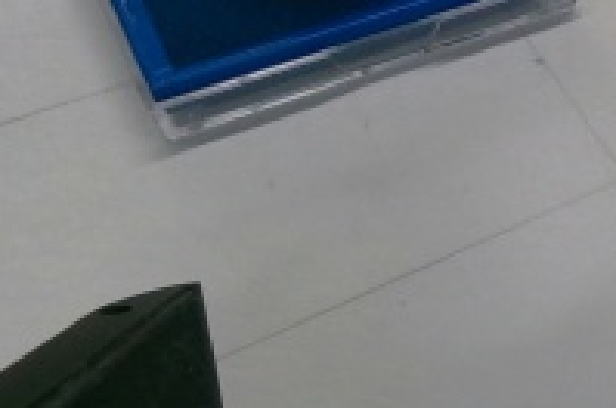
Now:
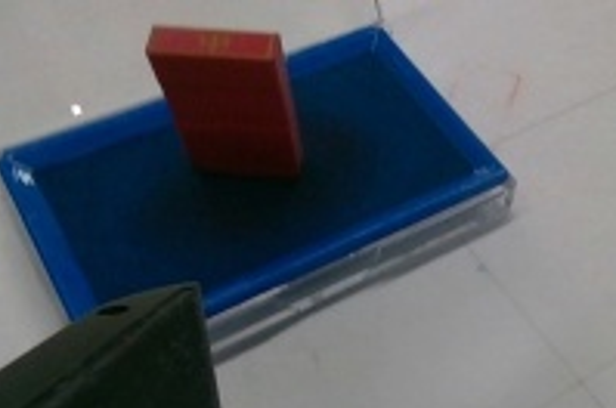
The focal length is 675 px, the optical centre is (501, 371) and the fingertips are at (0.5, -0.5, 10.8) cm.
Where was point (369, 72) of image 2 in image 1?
out of view
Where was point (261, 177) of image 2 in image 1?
out of view
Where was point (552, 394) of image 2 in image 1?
[597, 185]
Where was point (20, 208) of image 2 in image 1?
out of view
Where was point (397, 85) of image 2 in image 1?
out of view
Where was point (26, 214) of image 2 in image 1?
out of view
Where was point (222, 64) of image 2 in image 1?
out of view
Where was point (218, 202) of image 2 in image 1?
out of view
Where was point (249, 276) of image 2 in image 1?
[305, 30]
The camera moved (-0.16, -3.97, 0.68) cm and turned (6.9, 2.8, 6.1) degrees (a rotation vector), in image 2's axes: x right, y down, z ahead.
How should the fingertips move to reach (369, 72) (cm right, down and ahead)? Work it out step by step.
Same point in image 1: out of view, so can't triangulate
Depth by eye ~ 23.4 cm
Right of the camera = (x - centre x) * depth / focal length = (369 - 501) * 23.4 / 675 = -4.6 cm
Down from the camera = (y - centre y) * depth / focal length = (72 - 371) * 23.4 / 675 = -10.4 cm
Offset = (right, down, depth) - fingertips = (-4.6, -10.4, 23.4) - (0.5, -0.5, 10.8) = (-5.1, -9.9, 12.6) cm
Between the fingers? no
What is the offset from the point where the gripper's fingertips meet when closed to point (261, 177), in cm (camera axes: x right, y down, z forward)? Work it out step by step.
Same point in image 1: out of view, so can't triangulate
Depth by eye ~ 20.7 cm
Right of the camera = (x - centre x) * depth / focal length = (261 - 501) * 20.7 / 675 = -7.4 cm
Down from the camera = (y - centre y) * depth / focal length = (177 - 371) * 20.7 / 675 = -5.9 cm
Offset = (right, down, depth) - fingertips = (-7.4, -5.9, 20.7) - (0.5, -0.5, 10.8) = (-7.9, -5.4, 9.9) cm
Between the fingers? no
